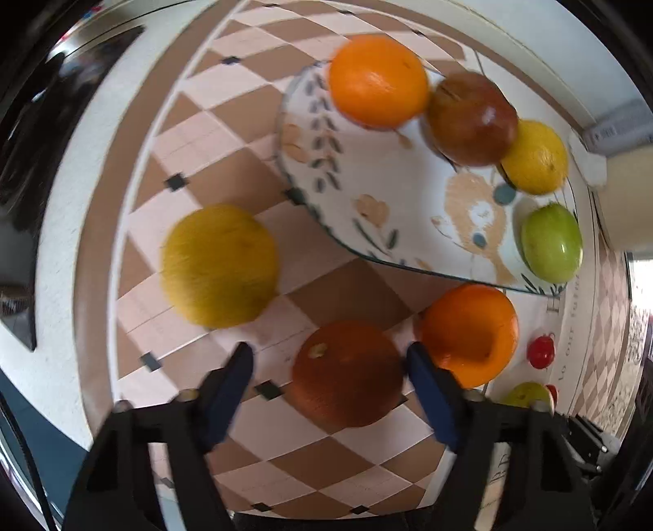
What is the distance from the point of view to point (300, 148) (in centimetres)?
12.3

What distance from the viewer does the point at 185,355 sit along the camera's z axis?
0.437 feet

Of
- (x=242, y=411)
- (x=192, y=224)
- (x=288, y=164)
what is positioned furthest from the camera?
(x=242, y=411)

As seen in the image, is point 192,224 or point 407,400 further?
point 407,400

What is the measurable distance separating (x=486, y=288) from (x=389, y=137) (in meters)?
0.11

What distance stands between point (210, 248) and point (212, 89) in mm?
147

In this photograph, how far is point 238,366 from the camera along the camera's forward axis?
3.59 inches

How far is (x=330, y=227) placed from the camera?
0.12 metres

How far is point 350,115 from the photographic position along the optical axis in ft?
0.40

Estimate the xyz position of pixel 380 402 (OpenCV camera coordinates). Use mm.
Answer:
(25, 60, 107)

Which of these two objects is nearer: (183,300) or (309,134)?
(183,300)

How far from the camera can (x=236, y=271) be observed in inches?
3.66

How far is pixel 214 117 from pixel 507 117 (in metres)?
0.19

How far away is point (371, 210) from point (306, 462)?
17.4 cm

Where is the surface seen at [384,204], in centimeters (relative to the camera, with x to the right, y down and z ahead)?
(3.4, -4.3, 14.2)

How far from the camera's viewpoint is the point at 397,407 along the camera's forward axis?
150mm

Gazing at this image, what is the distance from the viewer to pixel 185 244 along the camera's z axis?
8.7 cm
